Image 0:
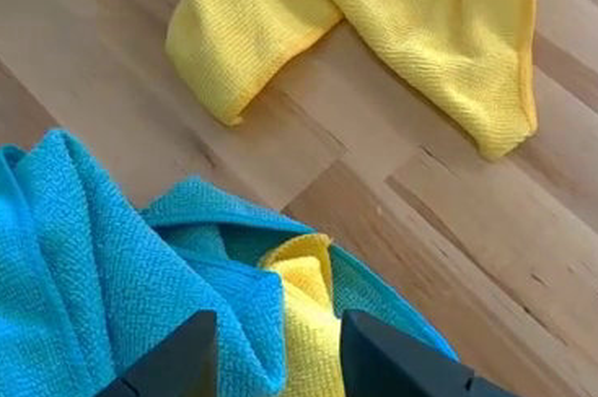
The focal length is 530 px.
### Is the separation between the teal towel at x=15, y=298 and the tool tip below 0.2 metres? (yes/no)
Yes.

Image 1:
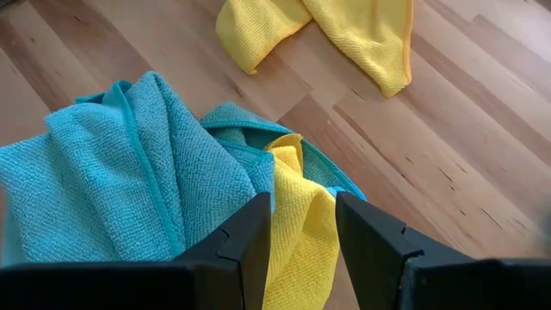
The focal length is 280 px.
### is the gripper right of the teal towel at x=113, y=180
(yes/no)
Yes.

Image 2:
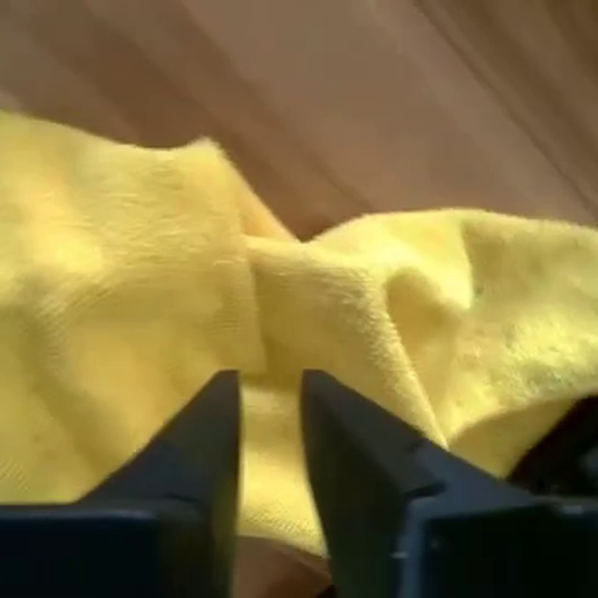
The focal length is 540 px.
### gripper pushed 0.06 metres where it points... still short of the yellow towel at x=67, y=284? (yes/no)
No.

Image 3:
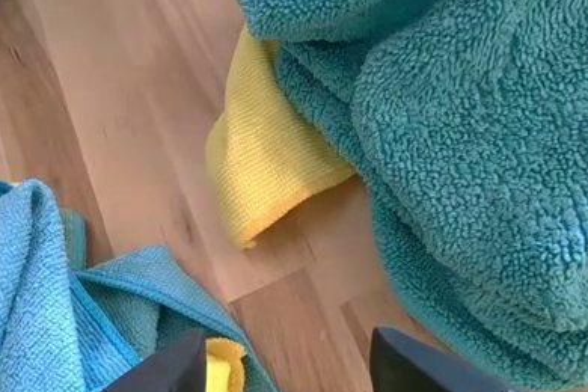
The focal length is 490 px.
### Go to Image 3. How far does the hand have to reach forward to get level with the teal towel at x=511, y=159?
0.064 metres.

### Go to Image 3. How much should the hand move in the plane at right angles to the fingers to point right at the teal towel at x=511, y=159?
It needs 0.074 metres to the right and 0.032 metres up.

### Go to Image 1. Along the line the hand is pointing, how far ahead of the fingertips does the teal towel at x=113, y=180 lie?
0.042 metres.

